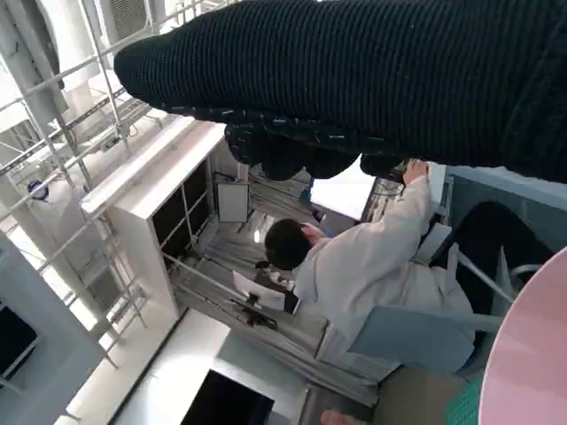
**Question:** Say the depth of the glove at (354,79). (Unit: m) Return JSON.
**Answer:** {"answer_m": 0.065}

**Question:** The point at (204,31) — depth? (Unit: m) Return JSON.
**Answer:** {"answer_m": 0.076}

**Question:** How far away does the point at (345,69) sit from the point where this was shot? (Unit: m) Return JSON.
**Answer:** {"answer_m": 0.066}

**Question:** I want to know how far the point at (337,137) is from the camera. (Unit: m) Return JSON.
**Answer:** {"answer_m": 0.074}

